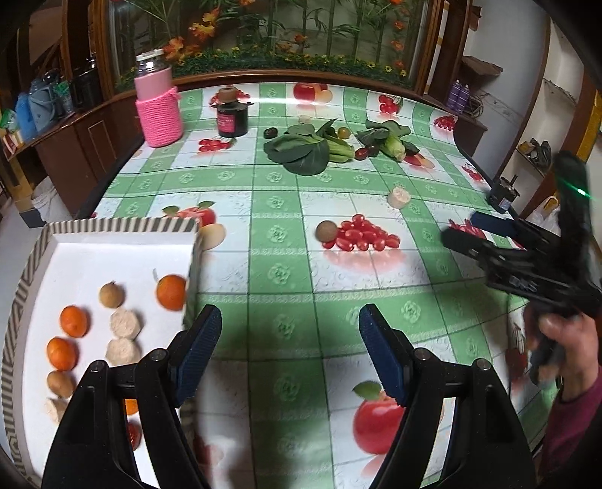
the dark jar located at (232, 117) depth value: 13.8 inches
real distance the dark jar located at (232, 117) to the brown round fruit located at (326, 231): 10.9 inches
farthest of the pink knit-covered jar located at (158, 109) and pixel (183, 396): The pink knit-covered jar located at (158, 109)
estimated 3D distance, pixel (183, 396) to pixel (425, 333): 8.4 inches
the brown round fruit located at (326, 231) z distance from camera: 9.1 inches
camera proximity pixel (321, 214) vs pixel (348, 140): Pixel (321, 214)
depth reading for pixel (399, 394): 2.4 inches
pixel (425, 333) depth value: 7.3 inches
